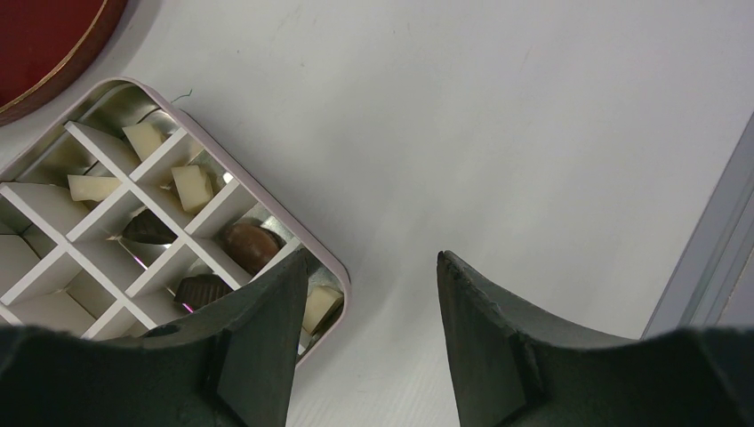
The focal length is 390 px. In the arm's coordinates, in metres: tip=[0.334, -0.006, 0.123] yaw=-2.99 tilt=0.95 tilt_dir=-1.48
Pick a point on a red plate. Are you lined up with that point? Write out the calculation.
Red plate: at (56, 31)
Spot straight below the gripper: (358, 249)
Gap right in the image: about -0.198 m
Gap up in the image: about 0.145 m
Image right, in the arm's axes = (cos(yaw), sin(yaw)) = (cos(-2.99), sin(-2.99)) = (-0.989, -0.151)
Image up, in the arm's axes = (-sin(yaw), cos(yaw)) = (0.151, -0.989)
Move = gap right * image right + gap up * image up = -0.198 * (-0.989, -0.151) + 0.145 * (0.151, -0.989) = (0.218, -0.114) m
Goal = tip + move = (0.334, -0.006) + (0.218, -0.114) = (0.552, -0.120) m
Distance to move = sqrt(0.218^2 + (-0.114)^2) = 0.246 m
Lined up (within 0.02 m)? 0.246 >= 0.02, so no
